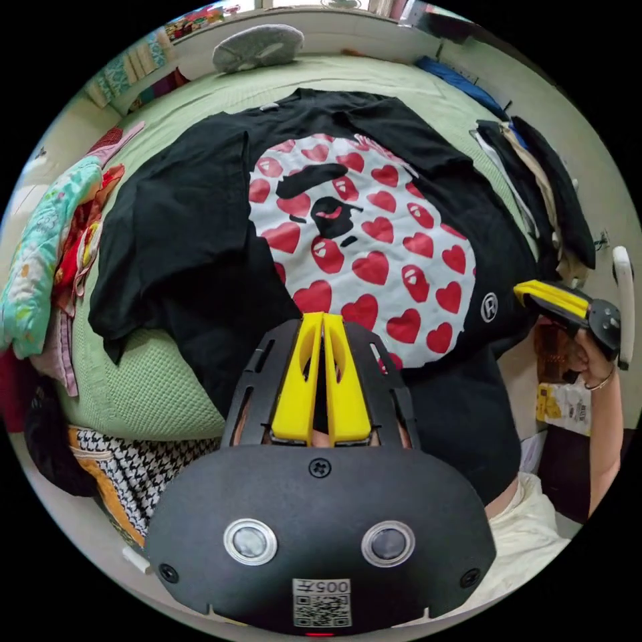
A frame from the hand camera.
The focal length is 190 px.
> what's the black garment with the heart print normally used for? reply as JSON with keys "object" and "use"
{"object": "black shirt with heart print", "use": "worn as clothing on the upper body"}
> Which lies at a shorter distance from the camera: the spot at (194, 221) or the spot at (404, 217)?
It's the spot at (194, 221).
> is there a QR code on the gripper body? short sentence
Yes, there's a QR code on the gripper body.
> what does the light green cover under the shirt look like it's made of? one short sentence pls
It looks like a textured woven fabric.
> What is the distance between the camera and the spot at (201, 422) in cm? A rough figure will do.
Estimated at 19 cm.
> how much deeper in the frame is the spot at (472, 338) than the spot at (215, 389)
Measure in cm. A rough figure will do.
4 cm, approximately.
